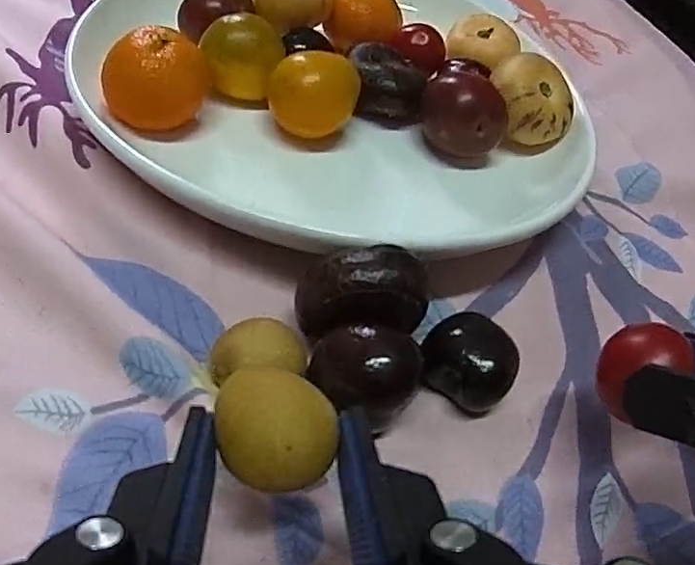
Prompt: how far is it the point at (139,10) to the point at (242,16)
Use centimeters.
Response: 7.1 centimeters

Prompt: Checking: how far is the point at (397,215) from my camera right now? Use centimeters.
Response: 23.9 centimeters

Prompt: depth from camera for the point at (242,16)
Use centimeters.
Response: 24.8 centimeters

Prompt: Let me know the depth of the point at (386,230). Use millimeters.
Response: 232 millimeters

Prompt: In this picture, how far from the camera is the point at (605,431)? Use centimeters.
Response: 20.1 centimeters

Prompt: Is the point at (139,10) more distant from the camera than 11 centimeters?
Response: Yes

